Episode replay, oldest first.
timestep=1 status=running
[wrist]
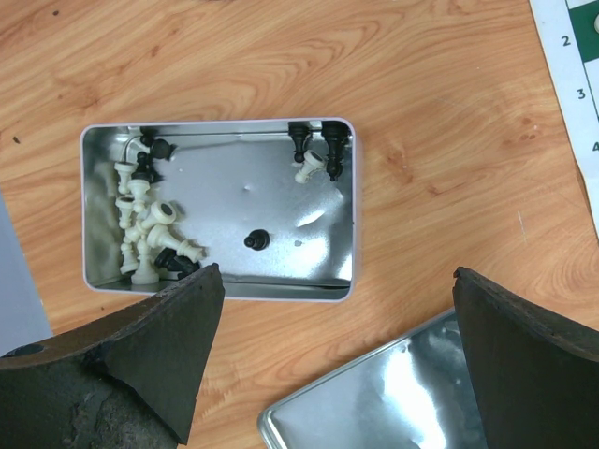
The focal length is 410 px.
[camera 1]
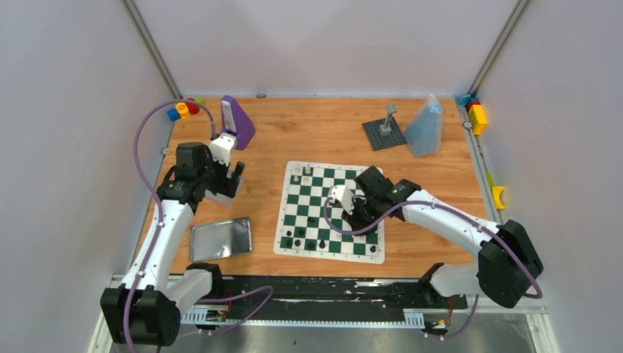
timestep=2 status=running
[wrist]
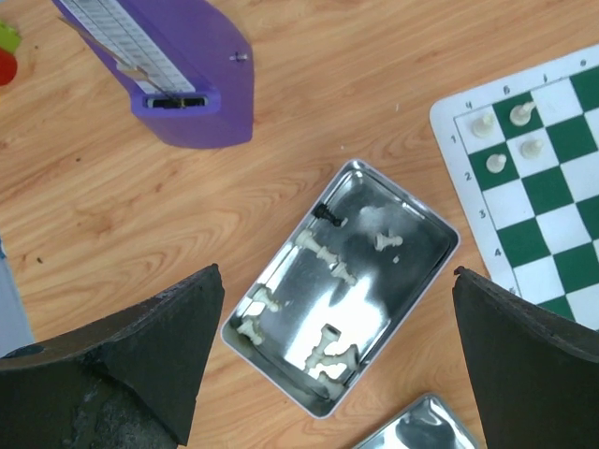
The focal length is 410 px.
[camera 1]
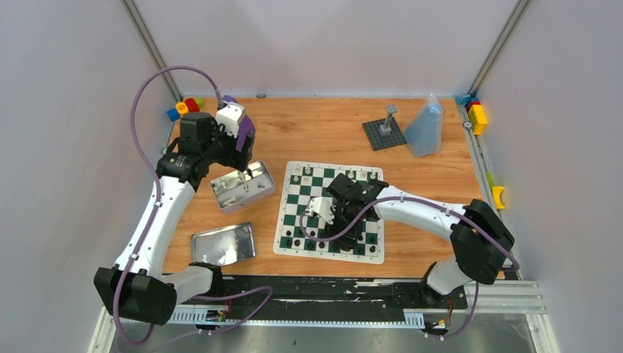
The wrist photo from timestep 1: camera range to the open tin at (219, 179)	12.7 in
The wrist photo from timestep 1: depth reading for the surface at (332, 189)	11.7 in
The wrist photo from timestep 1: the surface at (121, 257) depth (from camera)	13.1 in
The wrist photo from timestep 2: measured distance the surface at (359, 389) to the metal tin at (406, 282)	4.2 in
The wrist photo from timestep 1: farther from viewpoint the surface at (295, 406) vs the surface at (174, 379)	the surface at (295, 406)
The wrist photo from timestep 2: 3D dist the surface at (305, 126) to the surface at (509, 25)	8.5 in
